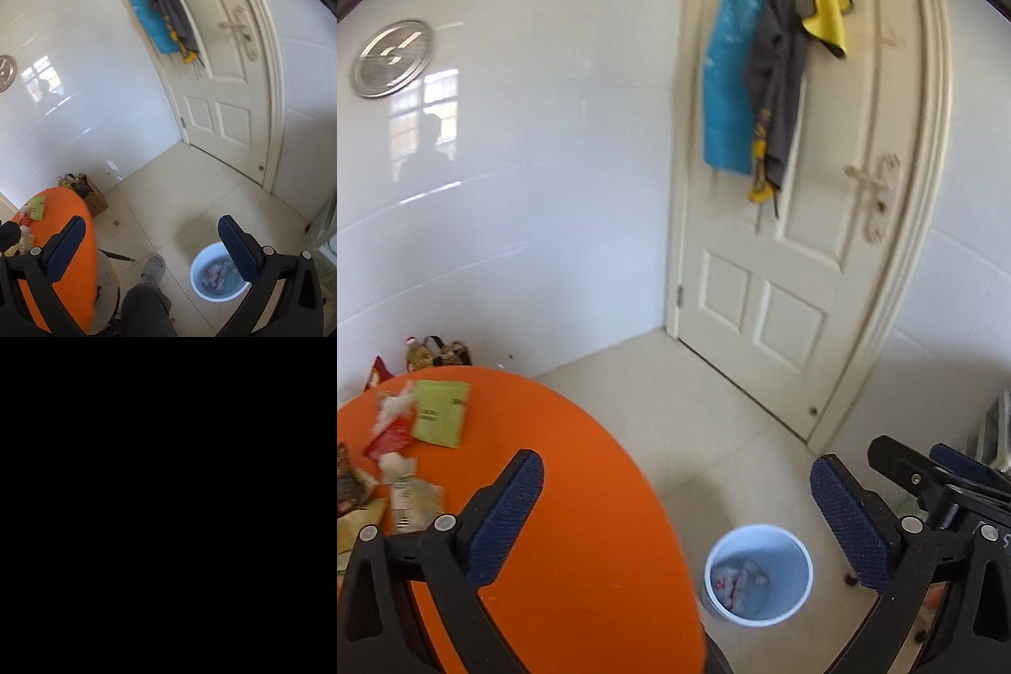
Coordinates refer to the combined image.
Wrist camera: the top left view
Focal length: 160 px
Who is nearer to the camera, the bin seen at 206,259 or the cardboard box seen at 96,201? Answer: The bin.
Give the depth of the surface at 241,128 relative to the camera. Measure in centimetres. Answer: Approximately 80.8cm.
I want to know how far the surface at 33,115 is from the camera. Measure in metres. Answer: Approximately 0.751m.
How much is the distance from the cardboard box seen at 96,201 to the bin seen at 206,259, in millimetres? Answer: Approximately 883mm.
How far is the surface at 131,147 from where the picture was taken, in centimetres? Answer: Approximately 131.4cm.
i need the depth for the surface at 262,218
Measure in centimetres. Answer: Approximately 78.4cm.
